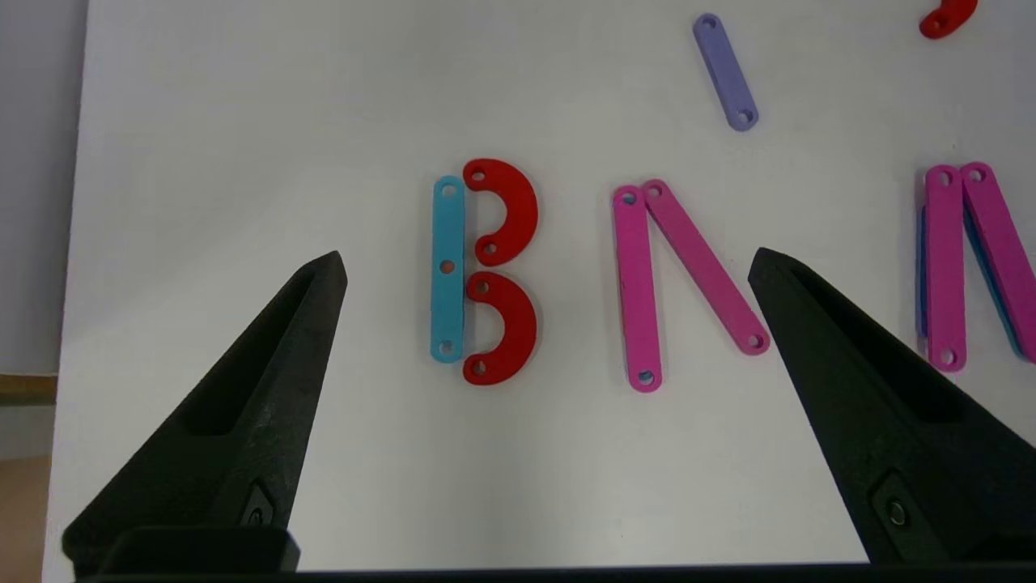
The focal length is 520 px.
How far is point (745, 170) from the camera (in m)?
0.344
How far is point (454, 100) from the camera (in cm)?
36.6
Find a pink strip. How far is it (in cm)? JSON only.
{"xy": [746, 330], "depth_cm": 31.9}
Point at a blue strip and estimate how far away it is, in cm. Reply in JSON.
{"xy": [447, 195], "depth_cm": 34.5}
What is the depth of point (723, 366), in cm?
32.4
